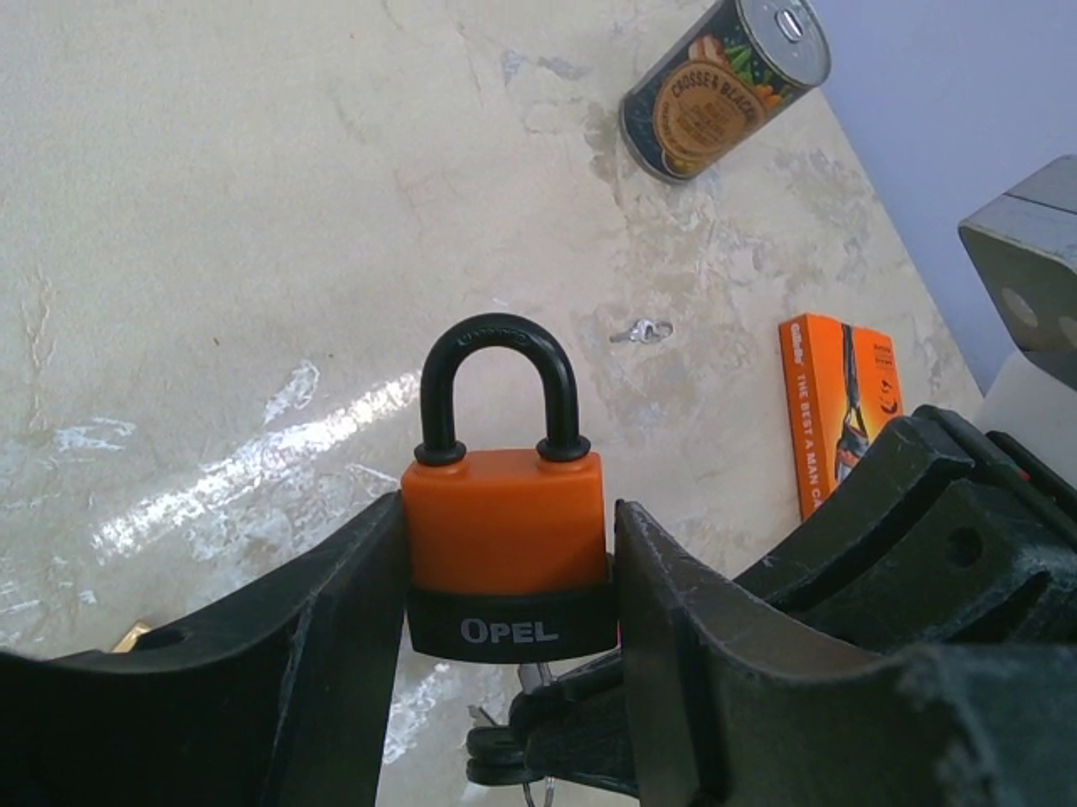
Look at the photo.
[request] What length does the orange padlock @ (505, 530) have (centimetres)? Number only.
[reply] 7.1
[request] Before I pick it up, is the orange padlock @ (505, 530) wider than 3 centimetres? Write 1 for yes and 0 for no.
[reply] 1
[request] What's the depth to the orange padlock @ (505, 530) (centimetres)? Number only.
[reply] 13.2
